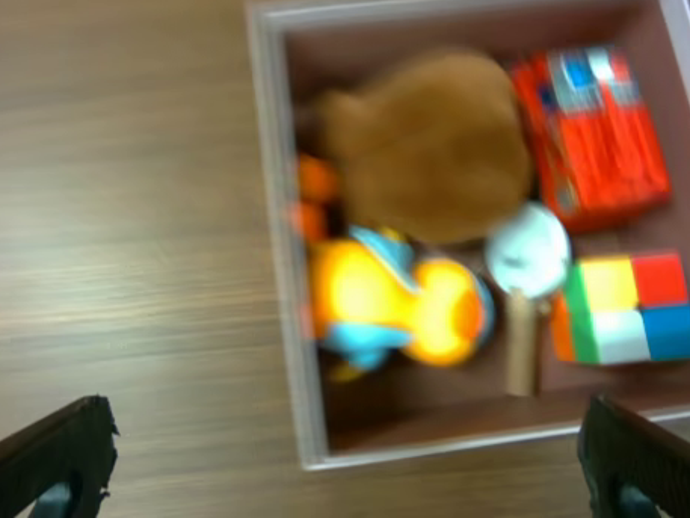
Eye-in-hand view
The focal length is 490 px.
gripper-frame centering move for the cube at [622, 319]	12.9 cm to the right / 5.9 cm down
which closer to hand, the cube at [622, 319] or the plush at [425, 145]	The plush
